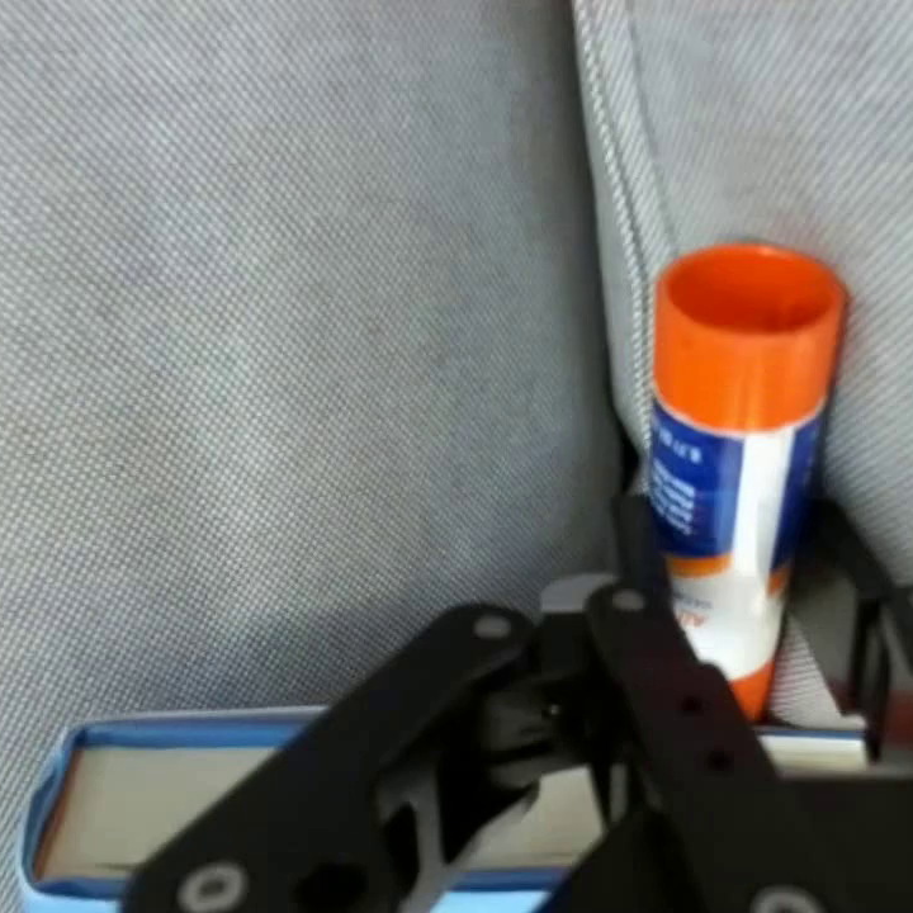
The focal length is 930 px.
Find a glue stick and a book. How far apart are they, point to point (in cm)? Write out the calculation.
Glue stick: pixel (741, 483), depth ≈ 14.1 cm
Book: pixel (151, 800), depth ≈ 14.5 cm
Offset across the image ≈ 10.4 cm
Depth offset = 14.5 − 14.1 = 0.4 cm
Straight-line distance = √(offset across the image² + depth offset²) = √(10.4² + 0.4²) = 10.4 cm
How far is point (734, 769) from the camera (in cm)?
8.8
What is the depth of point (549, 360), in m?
0.199
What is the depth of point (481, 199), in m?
0.180
